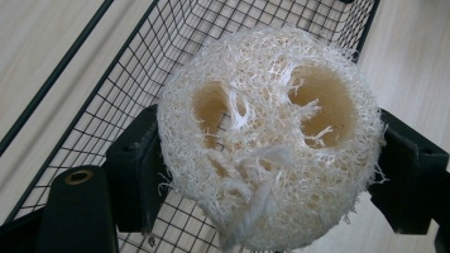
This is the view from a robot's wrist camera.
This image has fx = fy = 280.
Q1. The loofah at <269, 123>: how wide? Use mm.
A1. around 49 millimetres

